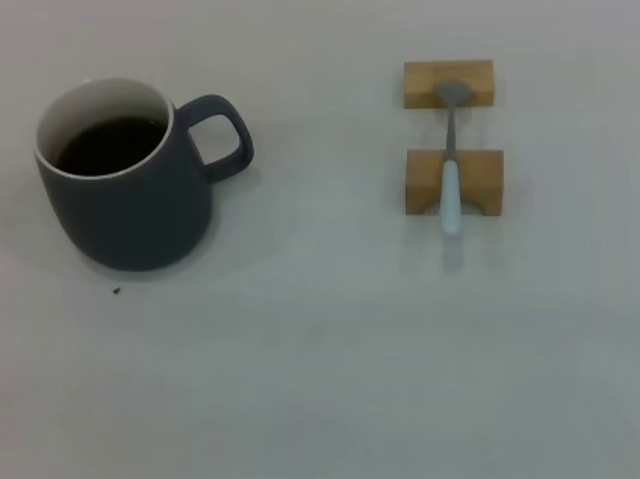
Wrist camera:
- breadth of the cup: 10.7 centimeters
